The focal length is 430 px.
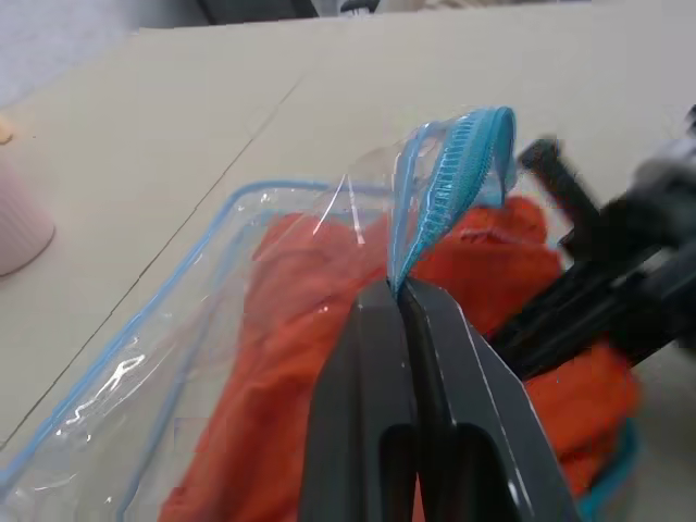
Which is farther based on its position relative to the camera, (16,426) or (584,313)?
(16,426)

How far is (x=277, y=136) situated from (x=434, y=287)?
366mm

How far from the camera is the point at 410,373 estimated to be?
0.208ft

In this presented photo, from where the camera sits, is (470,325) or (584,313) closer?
(470,325)

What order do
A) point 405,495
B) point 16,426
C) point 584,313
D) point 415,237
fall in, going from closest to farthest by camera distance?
point 405,495
point 415,237
point 584,313
point 16,426

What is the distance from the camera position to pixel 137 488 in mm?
203

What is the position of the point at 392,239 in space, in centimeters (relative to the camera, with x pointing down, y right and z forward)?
(-0.6, 1.1, 10.4)

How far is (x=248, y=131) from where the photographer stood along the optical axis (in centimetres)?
43.7

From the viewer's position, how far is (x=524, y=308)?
15.1 cm

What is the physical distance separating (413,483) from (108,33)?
0.953 m

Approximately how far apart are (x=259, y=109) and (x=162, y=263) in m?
0.229

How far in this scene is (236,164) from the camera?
0.394 meters

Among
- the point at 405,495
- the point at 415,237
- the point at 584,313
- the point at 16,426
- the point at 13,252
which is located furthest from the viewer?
the point at 13,252

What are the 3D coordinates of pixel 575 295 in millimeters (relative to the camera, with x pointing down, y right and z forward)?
(11, 79, 147)

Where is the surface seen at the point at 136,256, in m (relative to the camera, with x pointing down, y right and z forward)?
(-0.005, -0.166, 0.334)

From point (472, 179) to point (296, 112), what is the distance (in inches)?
14.95

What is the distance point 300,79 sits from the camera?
509 millimetres

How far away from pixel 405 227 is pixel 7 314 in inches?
13.56

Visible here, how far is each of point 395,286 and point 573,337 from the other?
8.7 centimetres

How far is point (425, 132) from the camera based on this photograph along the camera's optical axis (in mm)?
124

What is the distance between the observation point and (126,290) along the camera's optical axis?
0.307 meters

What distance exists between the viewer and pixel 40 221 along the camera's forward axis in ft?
1.158

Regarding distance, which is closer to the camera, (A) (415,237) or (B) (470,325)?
(B) (470,325)
